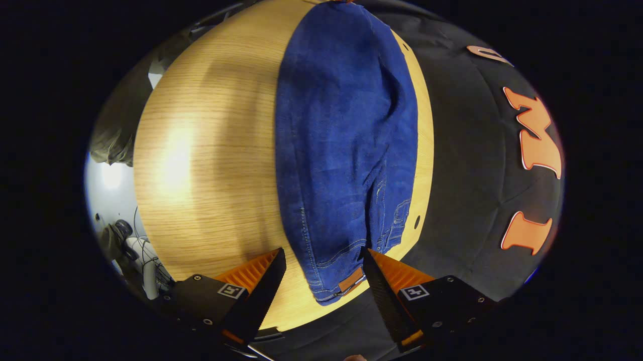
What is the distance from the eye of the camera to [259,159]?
0.368 ft

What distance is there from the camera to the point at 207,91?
72mm

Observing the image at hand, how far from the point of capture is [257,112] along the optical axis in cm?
10.2

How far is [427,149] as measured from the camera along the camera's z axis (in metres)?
0.42

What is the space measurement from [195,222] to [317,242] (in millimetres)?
110

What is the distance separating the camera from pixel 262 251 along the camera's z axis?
4.88 inches

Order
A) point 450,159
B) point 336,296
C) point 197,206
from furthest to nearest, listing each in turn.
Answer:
point 450,159
point 336,296
point 197,206

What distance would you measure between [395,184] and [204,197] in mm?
262

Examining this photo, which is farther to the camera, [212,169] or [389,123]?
[389,123]

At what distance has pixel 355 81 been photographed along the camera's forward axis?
0.474ft

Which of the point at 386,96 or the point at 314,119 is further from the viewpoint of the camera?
the point at 386,96

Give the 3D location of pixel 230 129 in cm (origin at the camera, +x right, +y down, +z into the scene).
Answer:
(-6.4, -4.4, 9.3)

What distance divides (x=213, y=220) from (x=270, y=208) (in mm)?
48

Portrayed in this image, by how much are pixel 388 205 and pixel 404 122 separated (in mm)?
177

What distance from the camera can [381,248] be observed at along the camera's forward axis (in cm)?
25.3

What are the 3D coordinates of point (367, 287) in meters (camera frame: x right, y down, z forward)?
(0.113, 0.291, 0.309)

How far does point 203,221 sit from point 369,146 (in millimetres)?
186

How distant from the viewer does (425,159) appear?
40.9cm

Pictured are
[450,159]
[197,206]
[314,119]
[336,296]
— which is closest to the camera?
[197,206]

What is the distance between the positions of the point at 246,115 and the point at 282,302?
0.23 meters

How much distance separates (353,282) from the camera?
0.569ft

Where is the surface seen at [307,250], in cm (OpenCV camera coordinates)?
(-1.4, 7.1, 14.1)

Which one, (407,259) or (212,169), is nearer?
(212,169)
